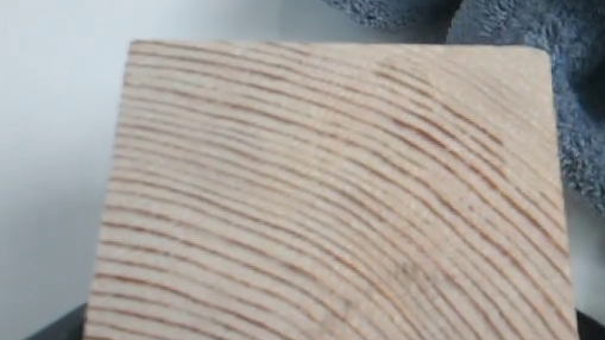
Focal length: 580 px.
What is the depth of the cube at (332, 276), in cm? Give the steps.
True size ≈ 7.2 cm
Endpoints: (94, 276), (569, 276)
Apparent size = 569 − 94 = 475 px
Depth = focal length × true size / apparent size = 580 × 7.2 / 475 = 8.8 cm
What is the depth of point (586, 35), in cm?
14.7
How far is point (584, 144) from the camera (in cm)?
15.1
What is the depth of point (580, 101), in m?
0.155
